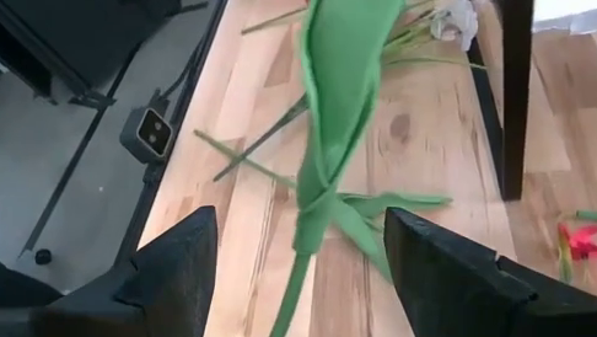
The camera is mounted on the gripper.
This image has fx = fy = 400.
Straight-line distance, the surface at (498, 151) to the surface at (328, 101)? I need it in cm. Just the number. 25.4
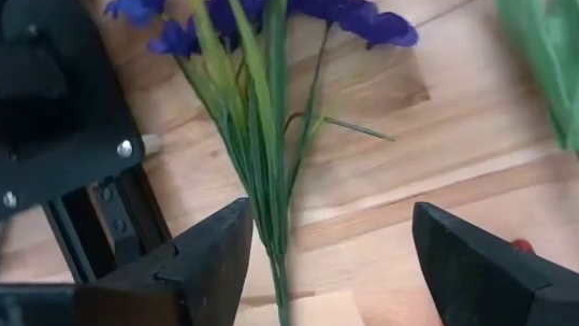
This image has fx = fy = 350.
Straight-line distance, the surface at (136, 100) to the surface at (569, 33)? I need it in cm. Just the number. 23.5
